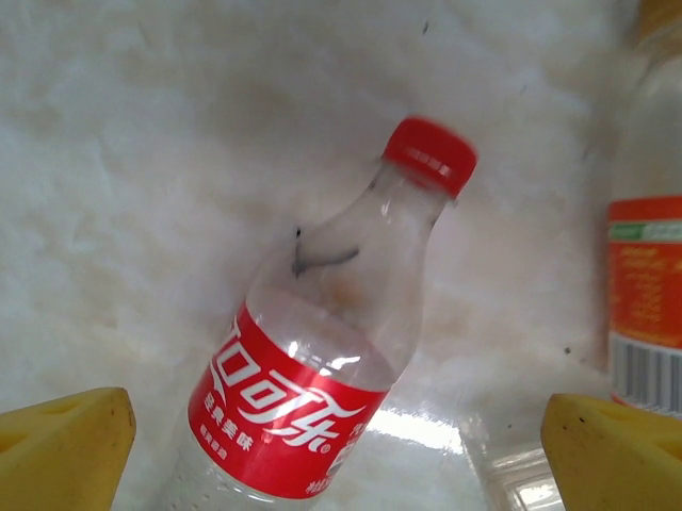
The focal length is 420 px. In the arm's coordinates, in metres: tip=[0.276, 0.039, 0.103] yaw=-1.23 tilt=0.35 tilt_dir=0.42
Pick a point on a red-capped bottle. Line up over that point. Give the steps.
Red-capped bottle: pixel (323, 335)
Going straight down, the gripper lands at: (340, 359)
Gap right in the image ≈ -0.006 m
Gap up in the image ≈ 0.006 m
Image right, in the arm's axes = (cos(yaw), sin(yaw)) = (cos(-1.23), sin(-1.23)) = (0.334, -0.942)
Image up, in the arm's axes = (-sin(yaw), cos(yaw)) = (0.942, 0.334)
Move = gap right * image right + gap up * image up = -0.006 * (0.334, -0.942) + 0.006 * (0.942, 0.334) = (0.004, 0.008) m
Target = tip + move = (0.276, 0.039) + (0.004, 0.008) = (0.280, 0.047) m
Length of the move = sqrt(0.004^2 + 0.008^2) = 0.009 m
Lined up before the move (within 0.02 m)? 0.009 < 0.02, so yes
